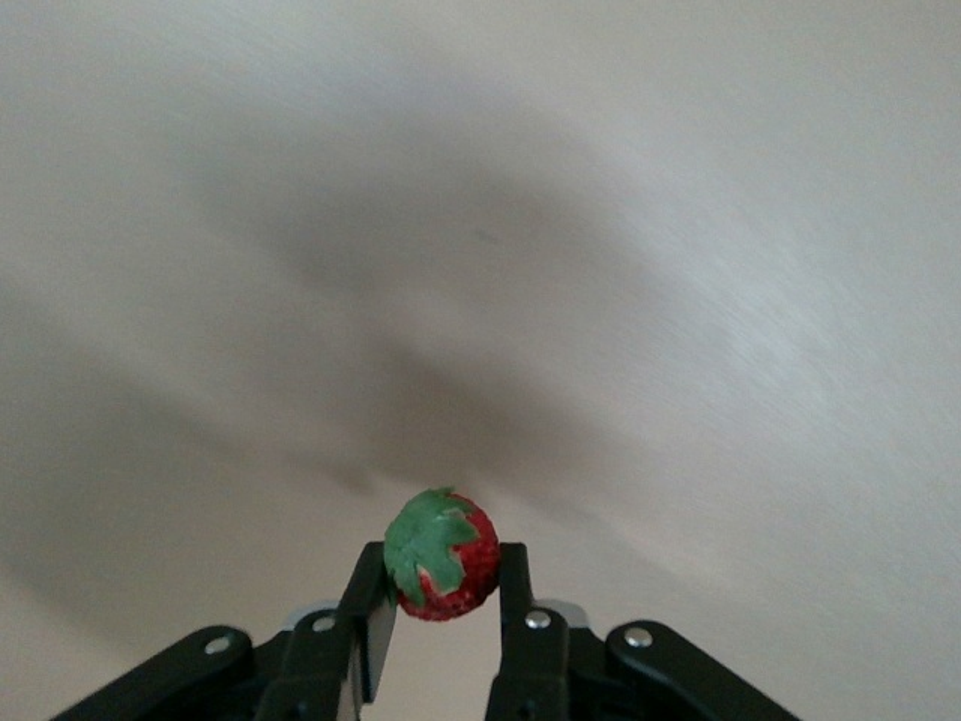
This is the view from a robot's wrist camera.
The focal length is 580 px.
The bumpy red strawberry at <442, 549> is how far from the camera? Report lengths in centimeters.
14.0

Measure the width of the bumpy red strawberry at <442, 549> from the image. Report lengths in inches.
1.1

